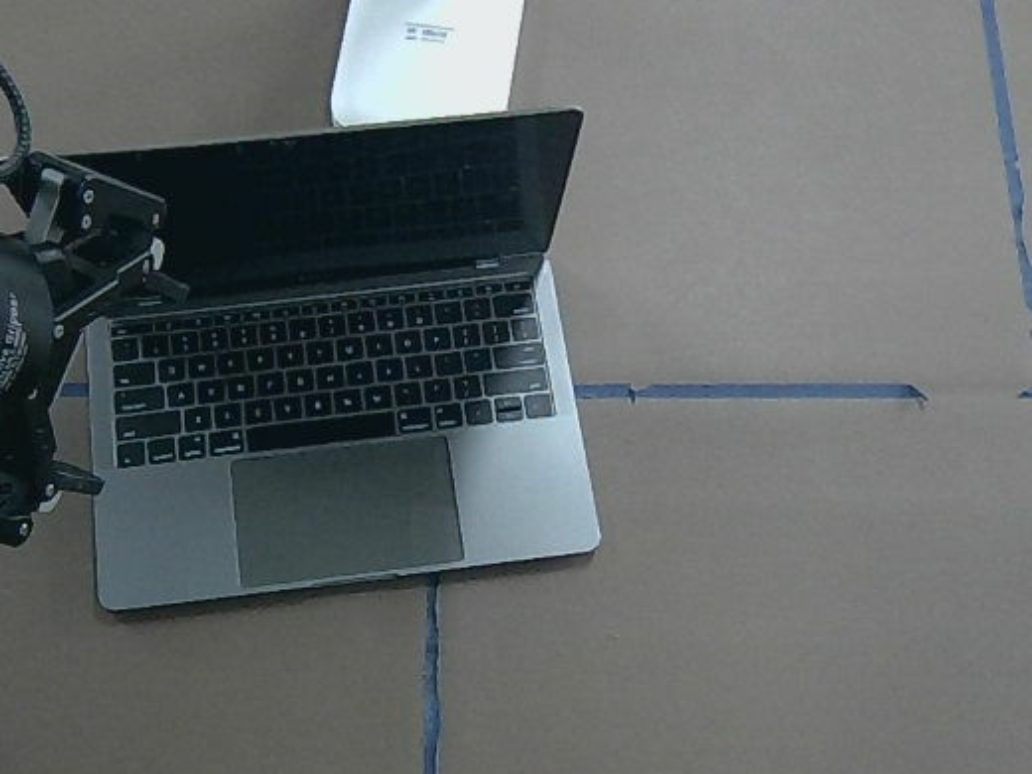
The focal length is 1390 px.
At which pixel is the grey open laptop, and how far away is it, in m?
(314, 356), 0.895 m
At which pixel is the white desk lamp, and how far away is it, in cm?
(431, 22), 97.0 cm
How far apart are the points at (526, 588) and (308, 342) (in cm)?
21.5
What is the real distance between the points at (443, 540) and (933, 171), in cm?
44.2
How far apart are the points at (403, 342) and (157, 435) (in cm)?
16.8
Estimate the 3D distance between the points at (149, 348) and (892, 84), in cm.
55.2
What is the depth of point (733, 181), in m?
0.960
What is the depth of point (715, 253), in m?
0.936
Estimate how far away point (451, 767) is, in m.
0.813
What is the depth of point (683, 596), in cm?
85.3
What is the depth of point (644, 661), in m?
0.834
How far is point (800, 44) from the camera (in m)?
0.995
